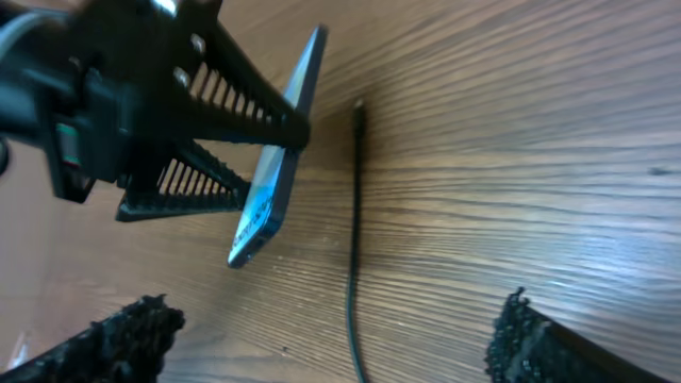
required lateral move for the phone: left
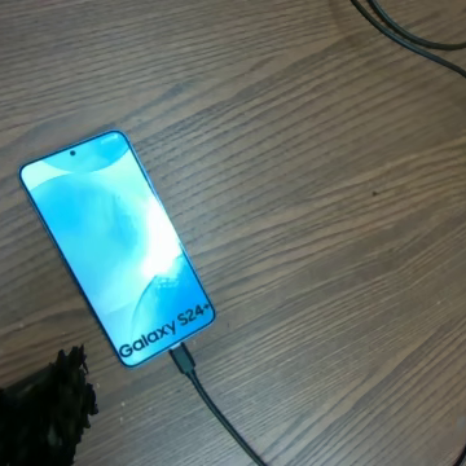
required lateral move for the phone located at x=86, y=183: left
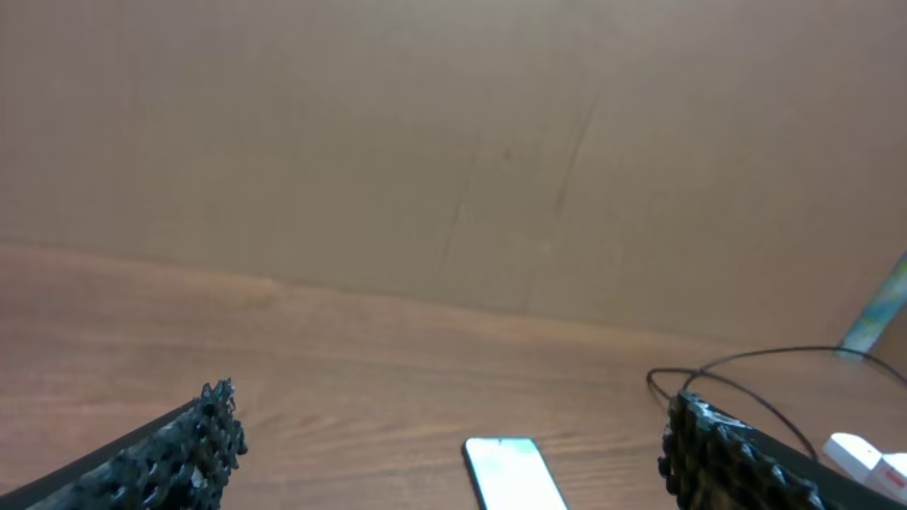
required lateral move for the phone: right
